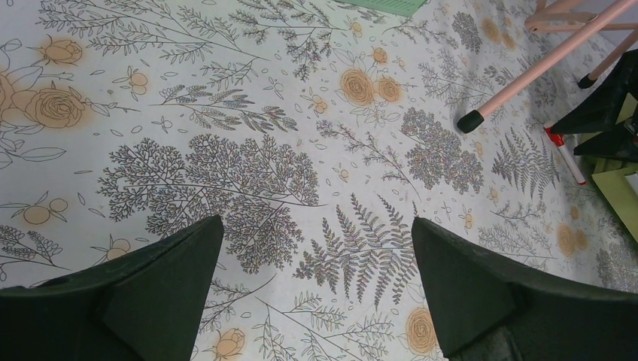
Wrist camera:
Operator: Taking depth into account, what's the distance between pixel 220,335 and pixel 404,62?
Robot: 12.7 in
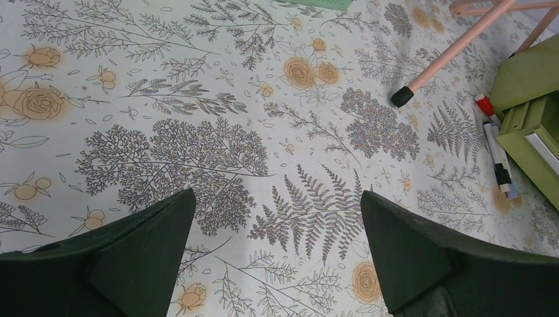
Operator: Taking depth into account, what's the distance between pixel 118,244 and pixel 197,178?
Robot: 6.6 in
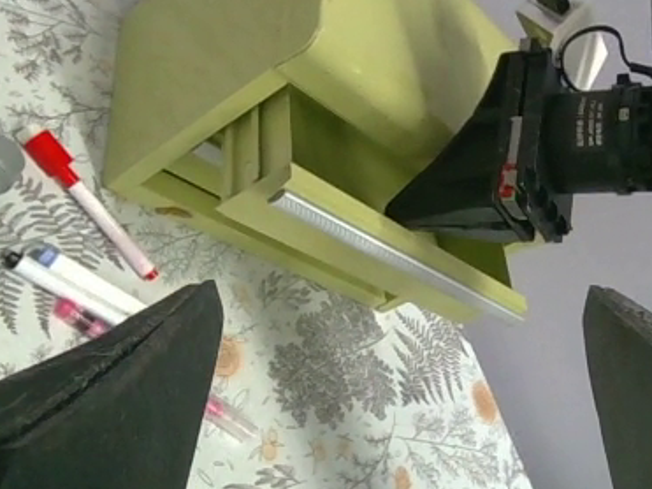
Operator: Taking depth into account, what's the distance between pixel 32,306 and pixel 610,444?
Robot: 13.5 in
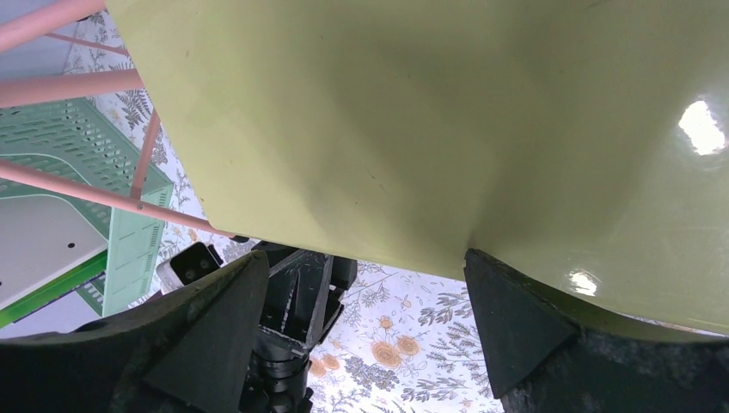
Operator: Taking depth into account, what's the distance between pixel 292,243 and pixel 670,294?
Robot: 6.3 in
